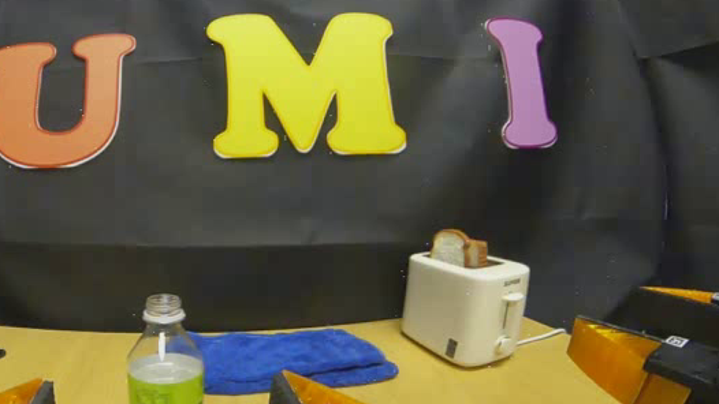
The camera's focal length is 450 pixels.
**Question:** Where along the depth axis is point (421,285), counting from the camera in millimetres?
**Answer:** 696 millimetres.

**Question:** I'd like the distance from the camera to point (208,27). Use millimetres.
**Answer:** 695 millimetres.

**Question:** Point (278,255) or point (503,209): which one is nearer the camera?
**Answer:** Point (278,255).

**Question:** How much distance lies between point (421,285) and point (278,255), point to point in millimetres?
**Answer:** 244 millimetres.

**Question:** What's the camera depth reading for point (499,171) in millimetres?
**Answer:** 855 millimetres.

**Question:** What's the 3D distance point (503,209) to point (477,93) in millimetres?
**Answer:** 254 millimetres.

**Question:** How far away from the viewer does point (304,37) sit in millimetres?
**Answer:** 749 millimetres.

**Question:** I'd like to know the distance between point (499,171) and point (208,27). Use millimetres.
**Answer:** 629 millimetres.

